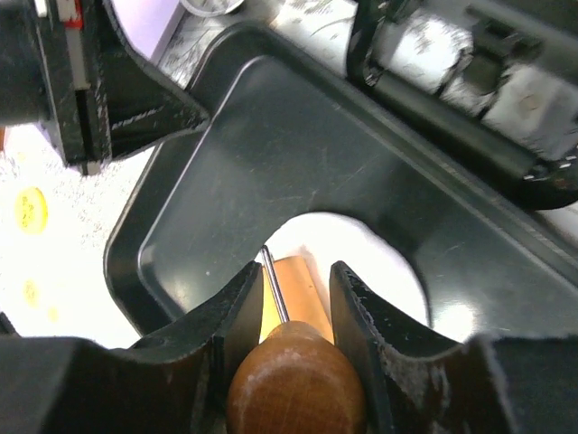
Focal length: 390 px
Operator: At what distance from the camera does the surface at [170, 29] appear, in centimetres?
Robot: Looks like 30.2 cm.
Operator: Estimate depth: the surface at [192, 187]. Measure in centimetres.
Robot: Depth: 30.3 cm.
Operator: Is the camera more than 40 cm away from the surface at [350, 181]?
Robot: Nope
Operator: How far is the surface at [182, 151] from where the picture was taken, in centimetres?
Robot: I'd estimate 29.5 cm.
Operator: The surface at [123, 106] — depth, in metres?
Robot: Maybe 0.225 m.
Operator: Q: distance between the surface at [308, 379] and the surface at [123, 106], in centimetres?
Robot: Around 20.2 cm, point to point.
